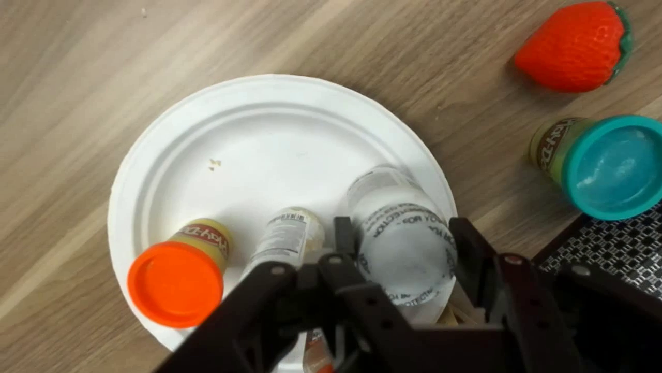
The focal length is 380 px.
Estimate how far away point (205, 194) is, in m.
0.25
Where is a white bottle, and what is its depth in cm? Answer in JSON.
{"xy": [407, 253], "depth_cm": 14.7}
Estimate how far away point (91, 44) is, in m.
0.22
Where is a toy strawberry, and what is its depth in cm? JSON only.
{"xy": [573, 56], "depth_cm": 17.8}
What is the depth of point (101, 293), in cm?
27.5
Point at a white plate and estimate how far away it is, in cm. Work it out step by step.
Position in the image: (297, 133)
Edges: (110, 256), (398, 119)
Span in the image = sqrt((398 - 110)^2 + (256 - 119)^2) = 319 px
True span ≈ 19.6 cm
Distance = focal length * true span / span in the image = 380 * 19.6 / 319 = 23.3 cm
